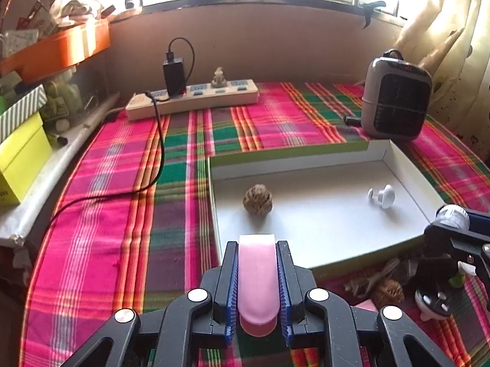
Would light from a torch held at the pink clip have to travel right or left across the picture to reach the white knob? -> right
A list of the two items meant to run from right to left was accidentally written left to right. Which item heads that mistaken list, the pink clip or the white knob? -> the pink clip
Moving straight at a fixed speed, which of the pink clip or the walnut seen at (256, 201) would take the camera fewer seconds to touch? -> the pink clip
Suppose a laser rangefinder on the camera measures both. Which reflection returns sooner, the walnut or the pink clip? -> the pink clip
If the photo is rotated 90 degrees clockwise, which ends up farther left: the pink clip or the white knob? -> the pink clip
